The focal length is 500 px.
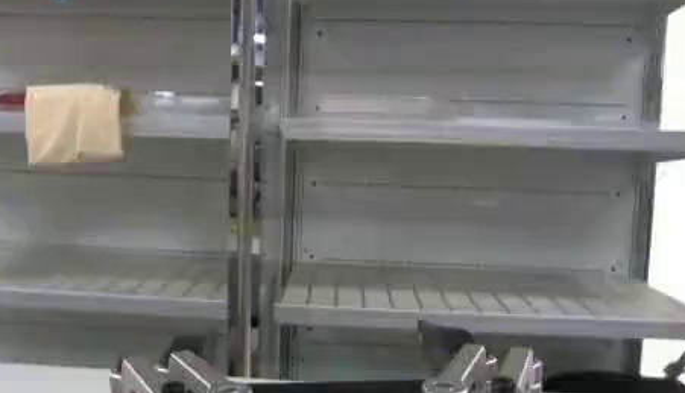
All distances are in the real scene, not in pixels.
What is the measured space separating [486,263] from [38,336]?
4.124 ft

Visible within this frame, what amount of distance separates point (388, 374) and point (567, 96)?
85.7cm

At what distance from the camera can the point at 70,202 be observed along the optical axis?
4.419 ft

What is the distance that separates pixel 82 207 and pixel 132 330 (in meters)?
0.368

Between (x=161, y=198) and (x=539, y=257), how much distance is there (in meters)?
1.021

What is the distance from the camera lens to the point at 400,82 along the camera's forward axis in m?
1.336

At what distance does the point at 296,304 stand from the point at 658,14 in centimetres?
113.0

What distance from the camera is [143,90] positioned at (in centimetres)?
135.6

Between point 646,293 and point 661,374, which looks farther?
point 661,374

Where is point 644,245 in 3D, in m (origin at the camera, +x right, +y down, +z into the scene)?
(0.766, 0.126, 1.318)

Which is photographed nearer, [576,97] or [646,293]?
[646,293]

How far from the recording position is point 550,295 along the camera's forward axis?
1132 millimetres

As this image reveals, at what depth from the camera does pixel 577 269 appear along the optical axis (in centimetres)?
134.1

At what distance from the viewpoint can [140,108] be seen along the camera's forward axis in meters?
1.019

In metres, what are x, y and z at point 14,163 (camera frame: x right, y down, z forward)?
(-0.909, -0.093, 1.338)

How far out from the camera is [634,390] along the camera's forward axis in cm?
115.6

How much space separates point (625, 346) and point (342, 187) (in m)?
0.849

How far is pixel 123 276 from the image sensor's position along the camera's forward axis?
113.0cm

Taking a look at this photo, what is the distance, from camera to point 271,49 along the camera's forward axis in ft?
2.977

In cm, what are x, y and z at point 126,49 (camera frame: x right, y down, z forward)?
(-58.3, -39.6, 134.7)
